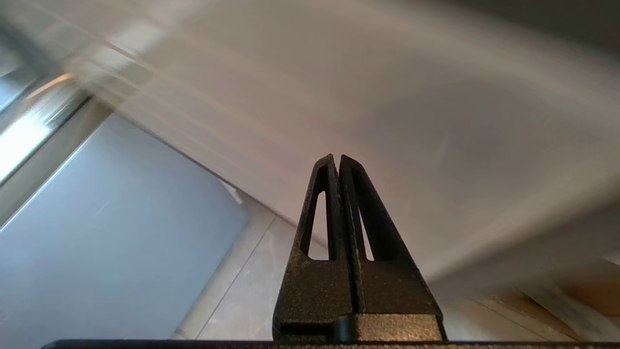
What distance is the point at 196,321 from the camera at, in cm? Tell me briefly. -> The point at 196,321 appears at a camera distance of 112.9 cm.
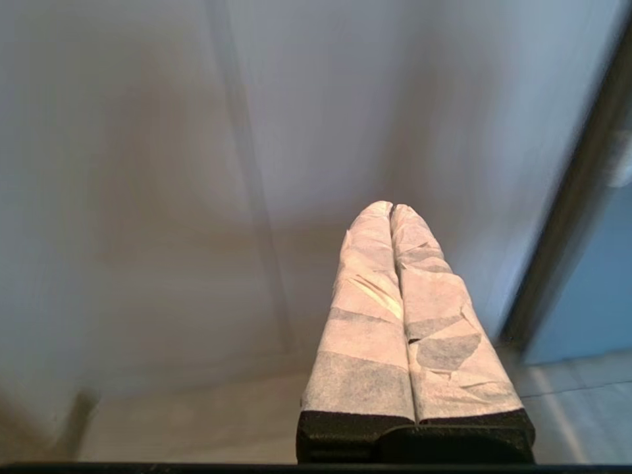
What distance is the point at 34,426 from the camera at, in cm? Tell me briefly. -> The point at 34,426 appears at a camera distance of 88.7 cm.
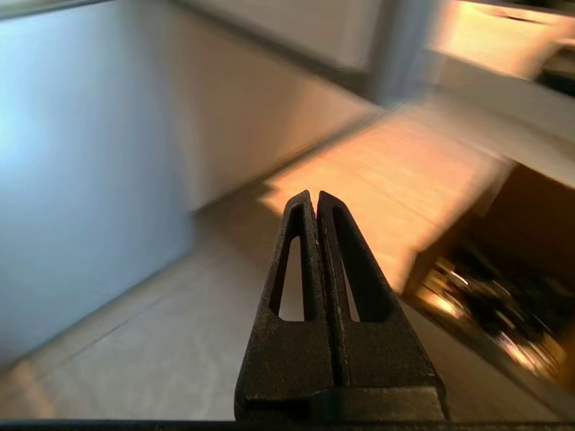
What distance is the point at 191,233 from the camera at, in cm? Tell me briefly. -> The point at 191,233 appears at a camera distance of 124.7 cm.
